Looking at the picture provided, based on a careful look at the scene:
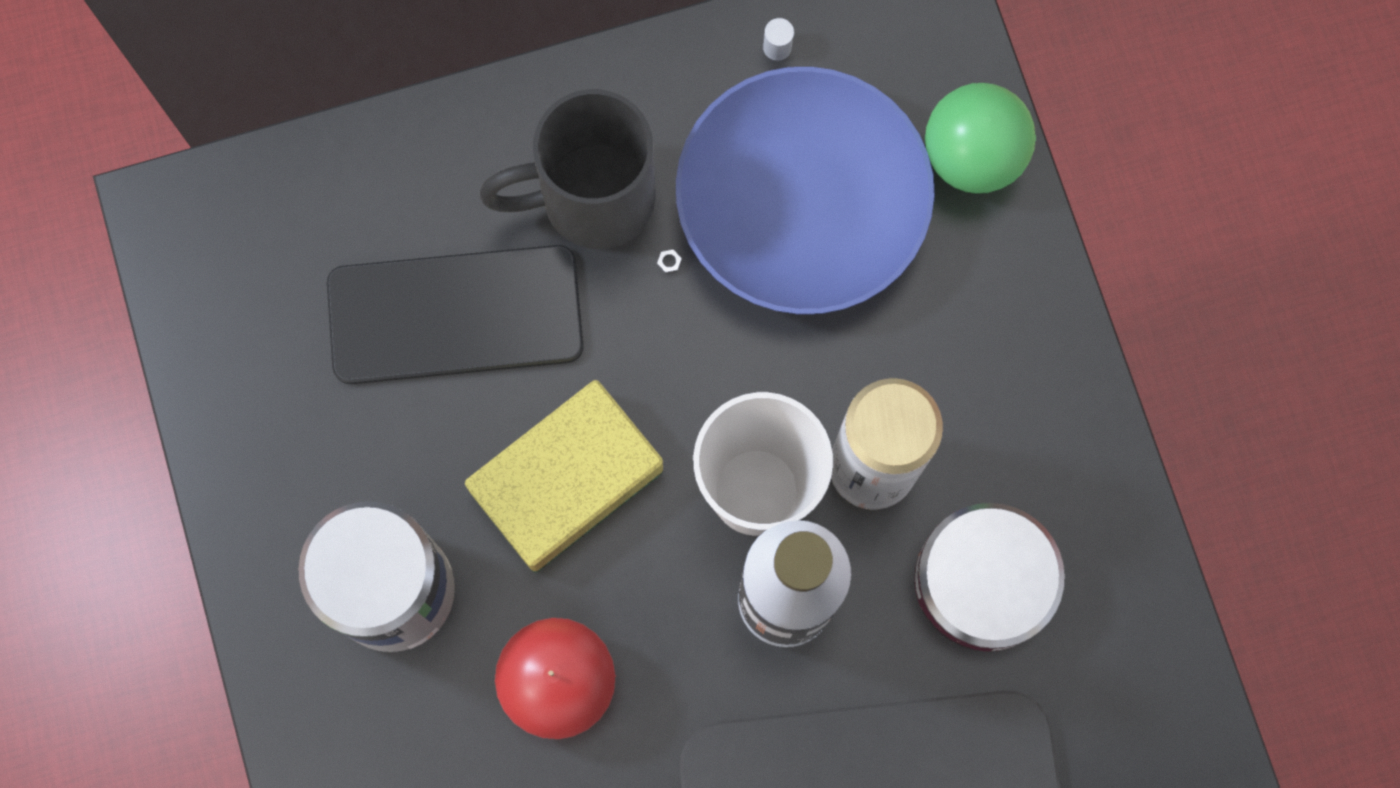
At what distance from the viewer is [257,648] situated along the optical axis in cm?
120.1

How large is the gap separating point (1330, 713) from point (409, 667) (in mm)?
979

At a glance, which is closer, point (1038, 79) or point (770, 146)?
point (770, 146)

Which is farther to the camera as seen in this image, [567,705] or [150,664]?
[150,664]

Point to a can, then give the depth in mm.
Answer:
(885,443), 1093 mm

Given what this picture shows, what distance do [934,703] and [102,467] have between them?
0.972m

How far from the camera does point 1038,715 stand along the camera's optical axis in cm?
118.6

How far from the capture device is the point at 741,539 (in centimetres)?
121.7

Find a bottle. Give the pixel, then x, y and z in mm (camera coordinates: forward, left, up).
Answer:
(793, 583), at (1029, -48, -97)

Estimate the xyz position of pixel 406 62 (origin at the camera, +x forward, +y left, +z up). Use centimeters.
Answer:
(176.5, 25.7, 29.0)

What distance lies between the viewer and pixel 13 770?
1.804m

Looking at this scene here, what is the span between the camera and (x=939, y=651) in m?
1.204

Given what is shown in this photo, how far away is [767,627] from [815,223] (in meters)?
0.271

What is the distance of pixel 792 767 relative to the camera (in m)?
1.179

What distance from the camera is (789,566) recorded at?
1.031 metres

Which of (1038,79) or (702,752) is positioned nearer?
(702,752)

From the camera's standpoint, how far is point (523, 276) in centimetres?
124.1

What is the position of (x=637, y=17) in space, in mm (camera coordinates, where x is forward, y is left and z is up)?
(1824, 56, 340)

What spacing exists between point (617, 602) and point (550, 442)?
105mm
